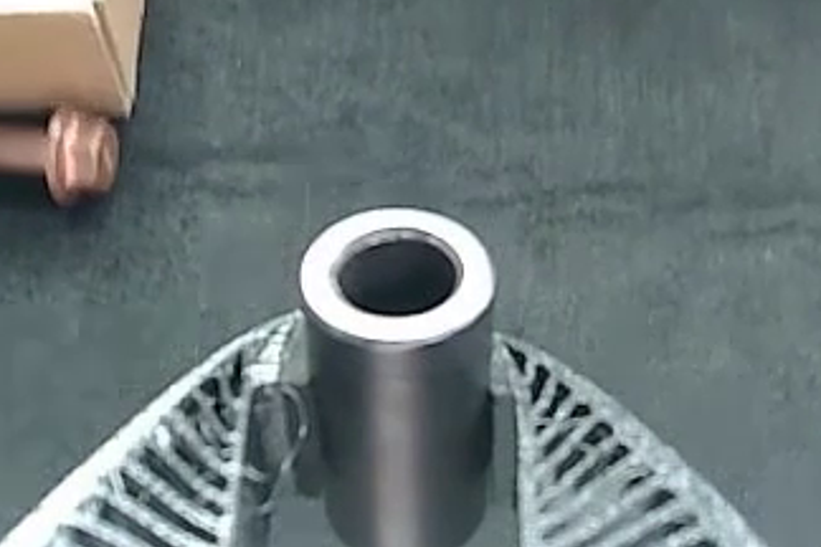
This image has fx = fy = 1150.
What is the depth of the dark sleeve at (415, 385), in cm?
11.4
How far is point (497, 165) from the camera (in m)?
0.265
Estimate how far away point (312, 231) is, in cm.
25.5
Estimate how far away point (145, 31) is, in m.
0.275
